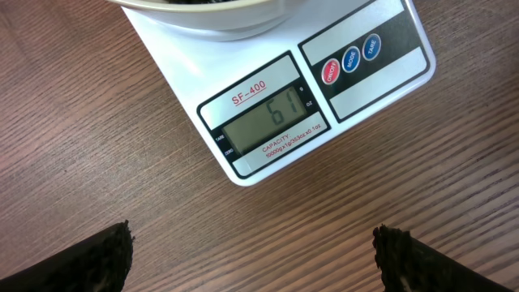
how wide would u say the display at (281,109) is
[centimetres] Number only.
1.9
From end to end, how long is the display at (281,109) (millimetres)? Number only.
50
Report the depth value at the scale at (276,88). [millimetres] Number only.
161
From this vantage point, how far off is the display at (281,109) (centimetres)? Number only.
16.4
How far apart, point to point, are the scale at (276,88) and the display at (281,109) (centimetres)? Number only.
1.3
